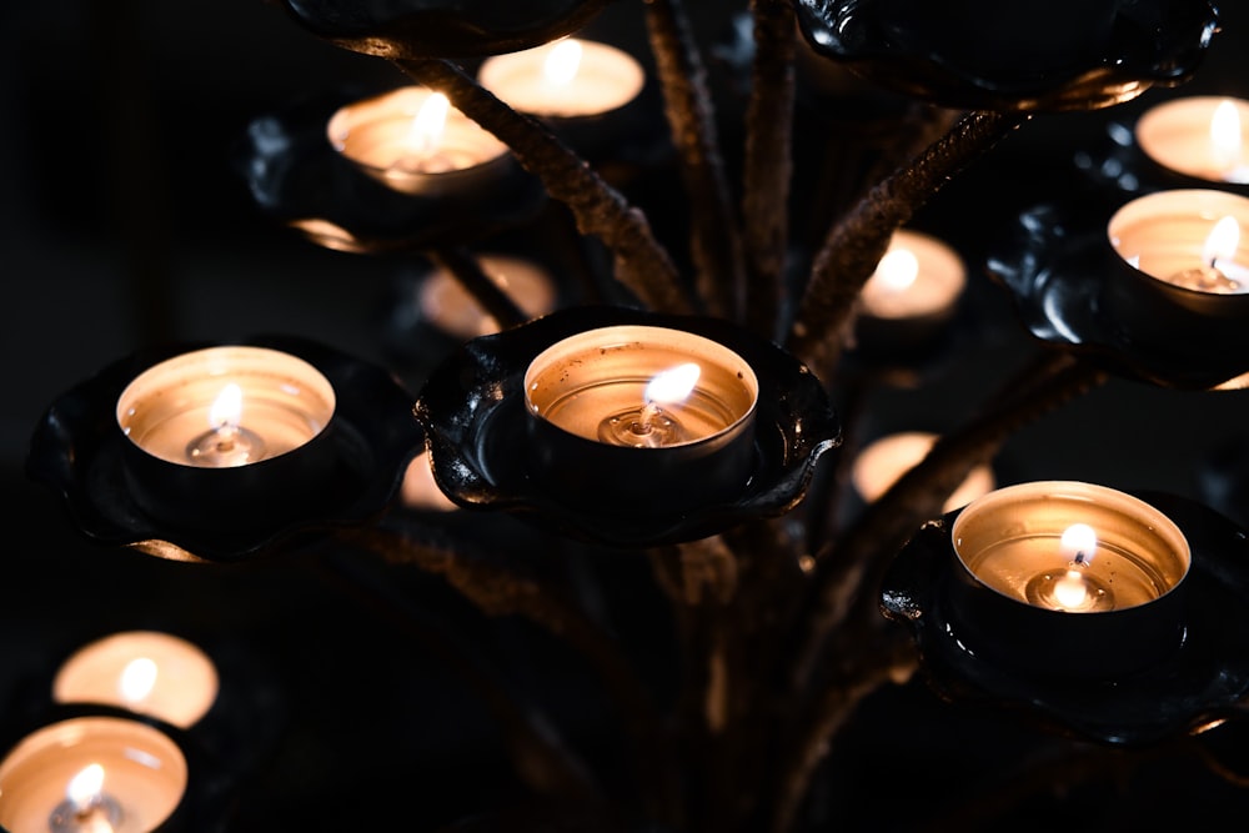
Prompt: If you measured the flower-shaped candle holder at (607, 405) with a tape, what would you get along its longest side?
(A) 1.9 cm
(B) 3.5 cm
(C) 6.7 cm
(D) 1.0 cm
Response: C

Prompt: Longest visible extent of the black candle holder at (517, 472)?
(A) 6.4 cm
(B) 2.8 cm
(C) 9.8 cm
(D) 4.2 cm
Response: A

Prompt: What's the 3D distance the metal branch at (928, 495) to the flower-shaped candle holder at (607, 405)?
(A) 5.0 cm
(B) 7.5 cm
(C) 2.2 cm
(D) 3.3 cm
Response: B

Prompt: Edge to edge, how wide is the aluminum candle cup at (1067, 578)?
(A) 5.6 cm
(B) 8.5 cm
(C) 3.7 cm
Response: C

Prompt: Am I right that the metal branch at (928, 495) is wider than 2 cm?
(A) No
(B) Yes
Response: A

Prompt: Can you tell how far the metal branch at (928, 495) is from the camera?
(A) 62.3 cm
(B) 43.1 cm
Response: B

